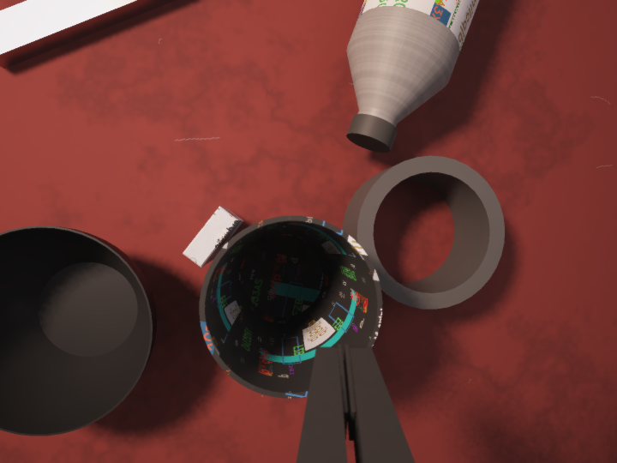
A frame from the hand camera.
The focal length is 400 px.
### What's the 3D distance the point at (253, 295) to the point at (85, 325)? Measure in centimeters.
11.5 cm

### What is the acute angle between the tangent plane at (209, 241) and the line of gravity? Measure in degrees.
90 deg

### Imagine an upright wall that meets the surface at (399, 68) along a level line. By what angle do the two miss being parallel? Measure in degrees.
58 deg

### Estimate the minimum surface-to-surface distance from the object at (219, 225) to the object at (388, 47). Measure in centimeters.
8.7 cm

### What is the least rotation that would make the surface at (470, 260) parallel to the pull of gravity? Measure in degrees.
0 deg

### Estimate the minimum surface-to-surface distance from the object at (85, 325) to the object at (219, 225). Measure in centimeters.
2.7 cm

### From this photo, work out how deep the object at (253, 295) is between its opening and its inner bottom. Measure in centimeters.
10.3 cm

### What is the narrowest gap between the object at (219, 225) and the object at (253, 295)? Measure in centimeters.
0.7 cm

